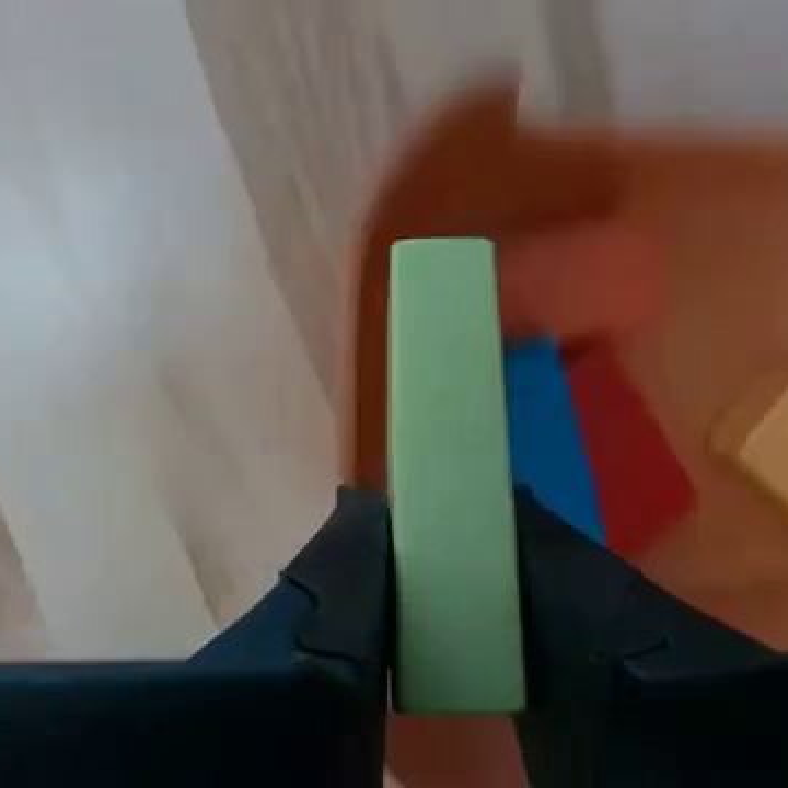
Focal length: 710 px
Compute the real length of the pale green block at (460, 677).
Answer: roughly 2.2 in
the pale green block at (460, 677) how wide
Answer: roughly 0.6 in
If I'm looking through this camera, how far away is the pale green block at (460, 677)?
Answer: roughly 3.0 in
